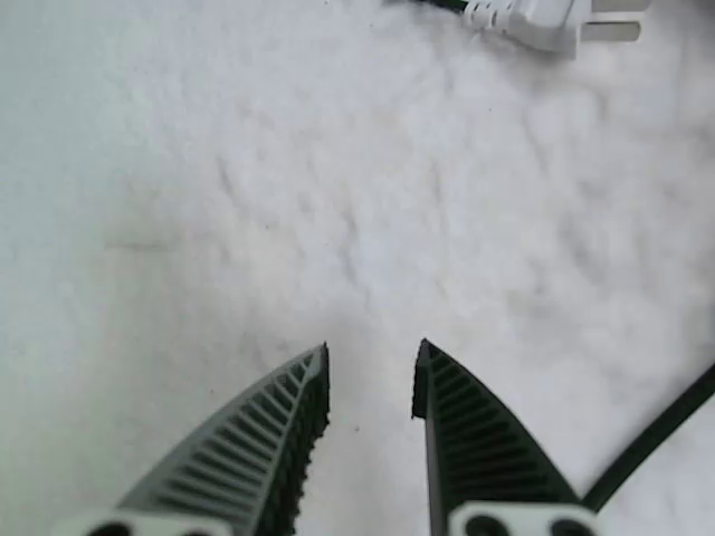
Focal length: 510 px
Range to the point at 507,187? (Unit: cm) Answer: 14.4
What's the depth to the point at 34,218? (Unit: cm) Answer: 18.5
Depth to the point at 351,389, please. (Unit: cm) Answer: 15.3
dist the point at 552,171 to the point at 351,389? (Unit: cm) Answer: 8.5
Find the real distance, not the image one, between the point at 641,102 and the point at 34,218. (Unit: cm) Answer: 20.0
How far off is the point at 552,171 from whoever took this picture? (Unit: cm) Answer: 14.1
